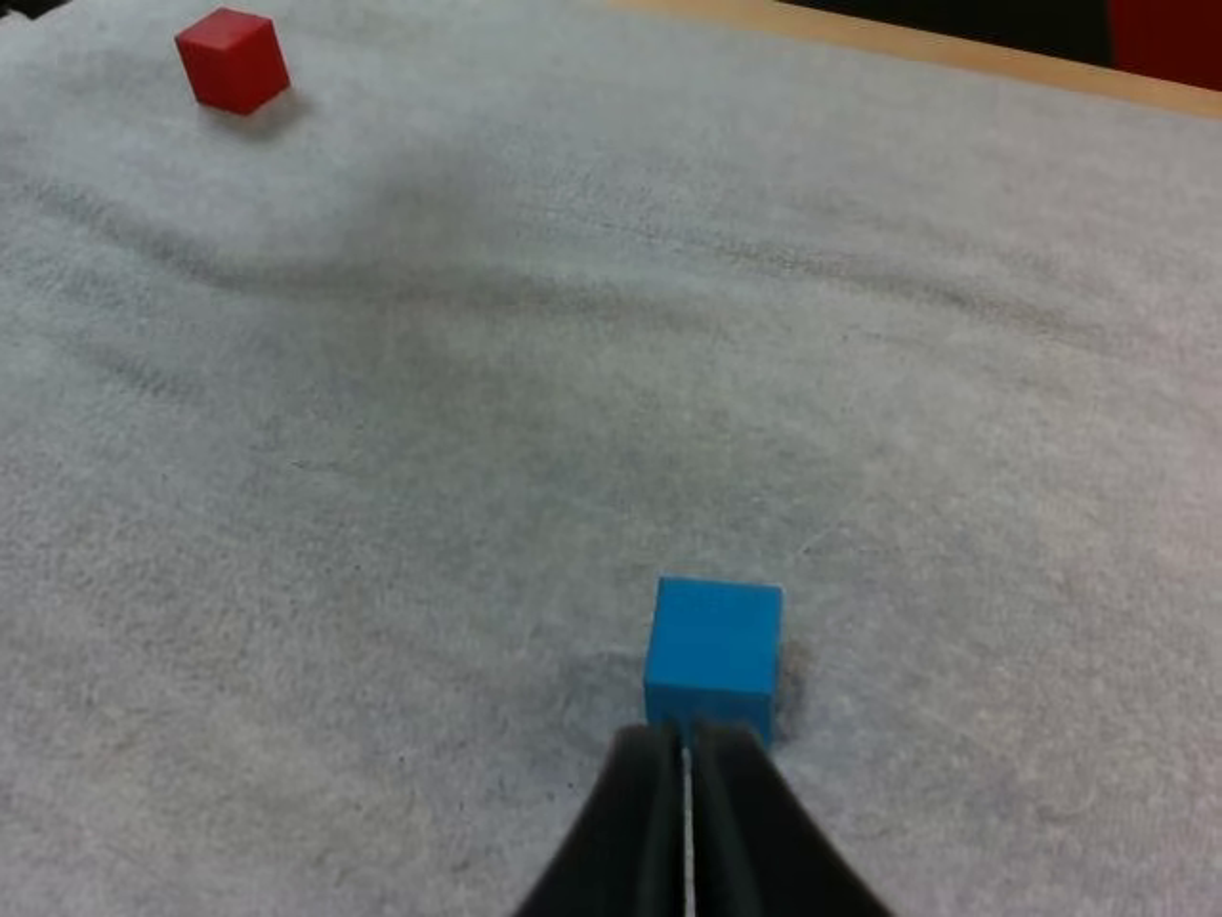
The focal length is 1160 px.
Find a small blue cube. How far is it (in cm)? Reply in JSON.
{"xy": [711, 656], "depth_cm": 35.9}
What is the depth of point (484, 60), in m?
0.666
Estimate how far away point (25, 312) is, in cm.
53.7
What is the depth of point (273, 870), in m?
0.352
